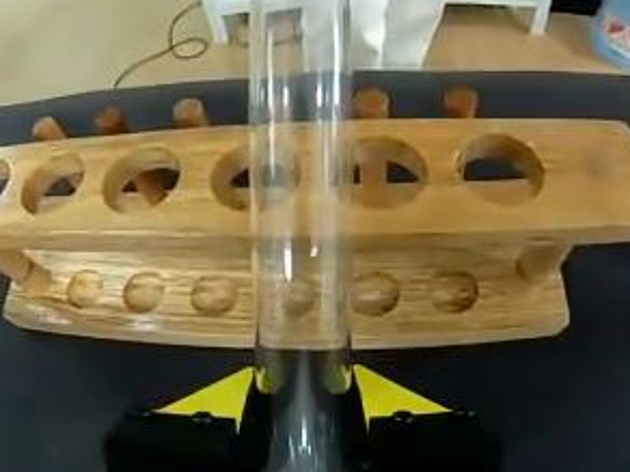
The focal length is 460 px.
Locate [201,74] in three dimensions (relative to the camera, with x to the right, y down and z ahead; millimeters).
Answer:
(-381, -538, 1426)

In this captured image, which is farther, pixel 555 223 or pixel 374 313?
pixel 374 313

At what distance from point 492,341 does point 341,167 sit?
0.11 m

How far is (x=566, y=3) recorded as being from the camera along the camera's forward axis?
4.572ft

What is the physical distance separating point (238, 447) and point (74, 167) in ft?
0.30

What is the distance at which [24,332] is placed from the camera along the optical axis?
0.595ft

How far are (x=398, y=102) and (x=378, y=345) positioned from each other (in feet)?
0.43

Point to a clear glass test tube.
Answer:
(300, 199)

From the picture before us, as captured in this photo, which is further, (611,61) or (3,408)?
(611,61)

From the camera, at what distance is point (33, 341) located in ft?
0.59

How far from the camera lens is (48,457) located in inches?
5.99

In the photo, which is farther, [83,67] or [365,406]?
[83,67]

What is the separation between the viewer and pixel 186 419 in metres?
0.08

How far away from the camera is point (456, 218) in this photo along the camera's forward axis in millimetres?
96

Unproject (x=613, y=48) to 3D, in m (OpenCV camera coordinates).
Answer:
(1.043, -0.636, 1.239)

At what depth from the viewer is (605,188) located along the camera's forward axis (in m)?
0.10

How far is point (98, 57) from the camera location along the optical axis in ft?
5.14

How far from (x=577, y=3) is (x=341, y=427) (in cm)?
188.1
